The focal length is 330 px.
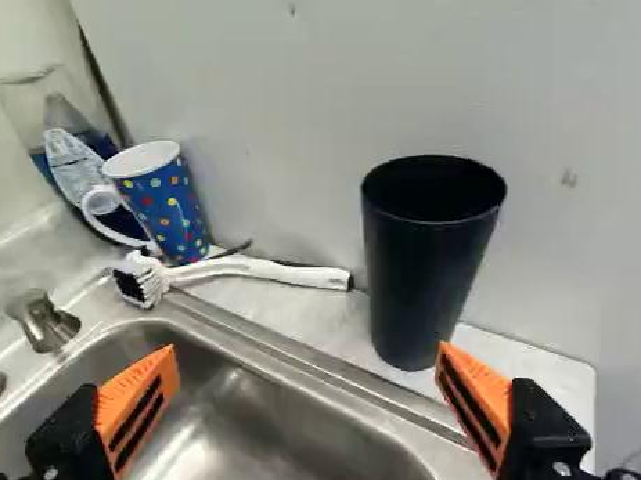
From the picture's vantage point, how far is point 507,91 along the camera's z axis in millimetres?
221

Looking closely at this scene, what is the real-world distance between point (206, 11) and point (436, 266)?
0.910 ft

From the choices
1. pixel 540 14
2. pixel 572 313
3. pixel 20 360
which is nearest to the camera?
pixel 540 14

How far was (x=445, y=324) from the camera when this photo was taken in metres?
0.253

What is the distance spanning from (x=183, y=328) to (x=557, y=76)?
38.2cm

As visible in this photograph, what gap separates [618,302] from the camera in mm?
251

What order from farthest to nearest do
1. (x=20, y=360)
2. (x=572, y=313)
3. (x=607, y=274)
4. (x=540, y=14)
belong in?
(x=20, y=360)
(x=572, y=313)
(x=607, y=274)
(x=540, y=14)

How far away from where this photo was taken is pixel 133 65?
1.225 ft

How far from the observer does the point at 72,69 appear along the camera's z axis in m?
0.395

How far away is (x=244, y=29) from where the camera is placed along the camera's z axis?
0.284 metres

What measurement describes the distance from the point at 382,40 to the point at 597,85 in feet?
0.420

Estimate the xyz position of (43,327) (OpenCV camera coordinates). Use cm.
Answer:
(-30.7, 9.6, 34.0)

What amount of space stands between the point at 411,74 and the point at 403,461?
0.286 metres

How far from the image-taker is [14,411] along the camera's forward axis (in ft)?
0.968

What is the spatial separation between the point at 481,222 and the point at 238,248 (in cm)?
28.9

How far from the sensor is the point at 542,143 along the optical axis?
0.225 metres

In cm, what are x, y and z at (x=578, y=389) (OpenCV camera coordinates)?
(21.5, 12.6, 27.2)

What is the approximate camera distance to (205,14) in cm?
29.3

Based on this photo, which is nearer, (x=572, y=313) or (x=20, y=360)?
(x=572, y=313)

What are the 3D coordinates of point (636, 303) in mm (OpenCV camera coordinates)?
(230, 47, 245)

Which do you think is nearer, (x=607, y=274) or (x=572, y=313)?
(x=607, y=274)

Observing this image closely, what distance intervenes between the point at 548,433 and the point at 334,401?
201 millimetres

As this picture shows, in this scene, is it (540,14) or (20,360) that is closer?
(540,14)
